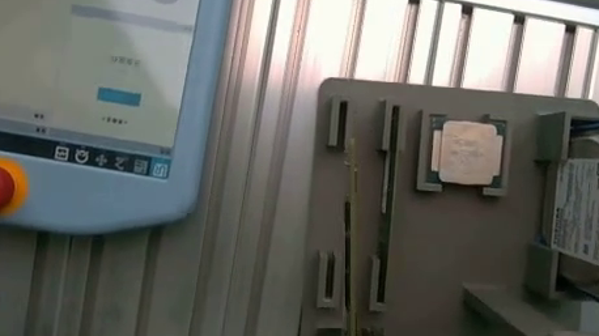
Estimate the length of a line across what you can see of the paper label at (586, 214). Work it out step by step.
Real size ≈ 6.2 cm
Endpoints: (581, 259), (593, 158)
Size in pixels = √((593 − 581)² + (259 − 158)²) = 102 px
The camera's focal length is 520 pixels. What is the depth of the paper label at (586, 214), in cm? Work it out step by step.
Depth = focal length × real size ÷ size in pixels = 520 × 6.2 ÷ 102 = 31.6 cm
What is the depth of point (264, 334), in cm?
37.6
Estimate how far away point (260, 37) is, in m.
0.371
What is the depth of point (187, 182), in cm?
33.2
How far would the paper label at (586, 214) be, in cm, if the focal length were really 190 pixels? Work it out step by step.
Depth = focal length × real size ÷ size in pixels = 190 × 6.2 ÷ 102 = 11.5 cm
